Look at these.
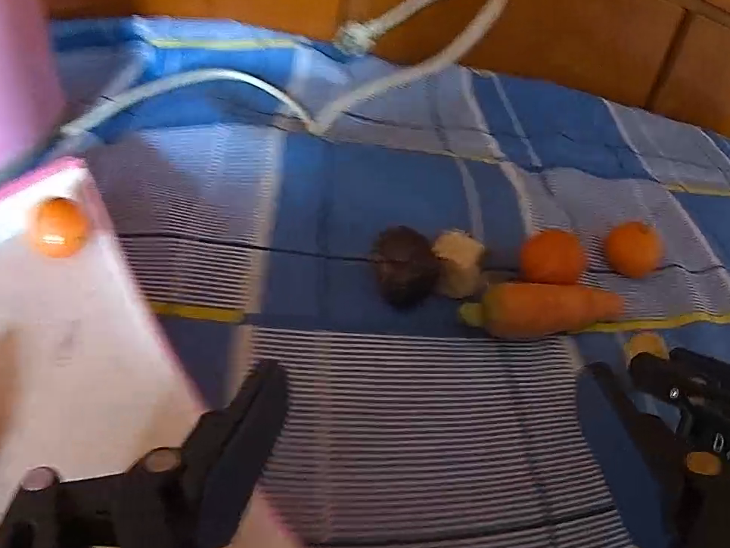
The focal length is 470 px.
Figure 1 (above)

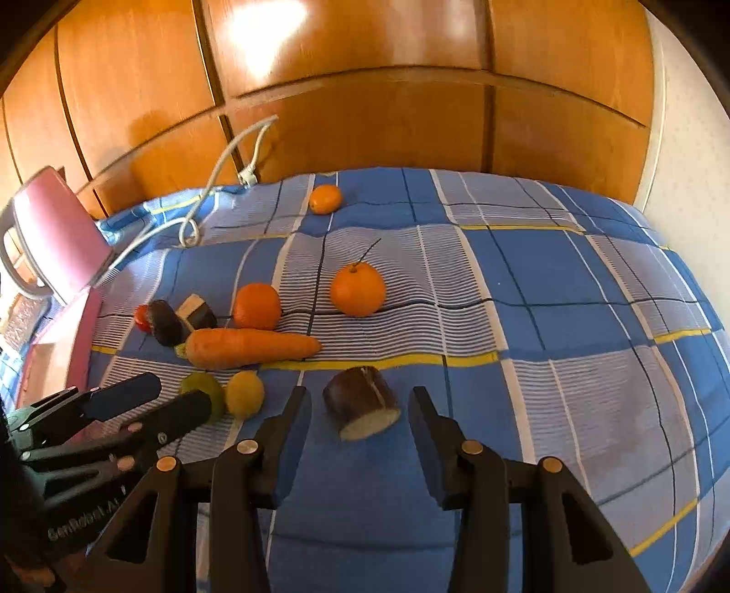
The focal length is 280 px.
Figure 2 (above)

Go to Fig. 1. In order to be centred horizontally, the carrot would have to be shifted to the left.
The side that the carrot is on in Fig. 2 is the left.
